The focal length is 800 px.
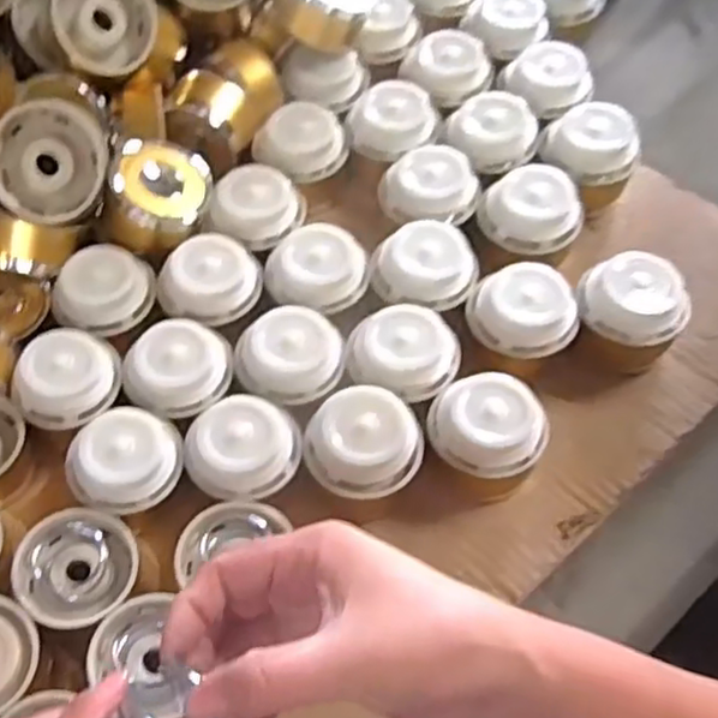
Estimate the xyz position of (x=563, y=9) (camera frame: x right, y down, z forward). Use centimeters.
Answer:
(15.4, -26.5, 70.5)

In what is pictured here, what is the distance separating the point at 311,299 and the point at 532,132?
20.3cm

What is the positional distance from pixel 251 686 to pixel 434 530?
0.803ft

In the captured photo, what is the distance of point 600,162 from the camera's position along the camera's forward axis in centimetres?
58.8

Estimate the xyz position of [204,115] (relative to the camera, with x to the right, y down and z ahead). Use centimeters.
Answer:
(-11.0, -16.5, 58.3)

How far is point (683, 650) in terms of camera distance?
1.175 metres

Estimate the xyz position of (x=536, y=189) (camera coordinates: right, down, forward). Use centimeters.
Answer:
(10.9, -10.3, 55.5)

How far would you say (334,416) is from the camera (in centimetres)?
45.1

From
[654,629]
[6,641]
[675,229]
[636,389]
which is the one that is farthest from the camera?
[675,229]

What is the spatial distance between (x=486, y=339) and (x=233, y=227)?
7.03 inches

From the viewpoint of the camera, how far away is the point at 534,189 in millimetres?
554

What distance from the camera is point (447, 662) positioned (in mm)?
270

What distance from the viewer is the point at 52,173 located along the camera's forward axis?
49.8 centimetres

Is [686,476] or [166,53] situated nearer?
[686,476]

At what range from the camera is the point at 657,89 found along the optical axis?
69.9cm

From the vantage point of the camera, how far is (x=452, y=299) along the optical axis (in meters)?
0.529

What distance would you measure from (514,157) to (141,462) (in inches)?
13.21

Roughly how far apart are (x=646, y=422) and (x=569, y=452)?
0.176ft

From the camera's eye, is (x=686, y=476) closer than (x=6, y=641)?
No

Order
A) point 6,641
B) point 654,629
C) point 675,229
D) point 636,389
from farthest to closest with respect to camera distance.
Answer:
point 675,229 > point 636,389 > point 654,629 > point 6,641

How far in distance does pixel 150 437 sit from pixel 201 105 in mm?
259

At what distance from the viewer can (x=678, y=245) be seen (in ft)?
1.981
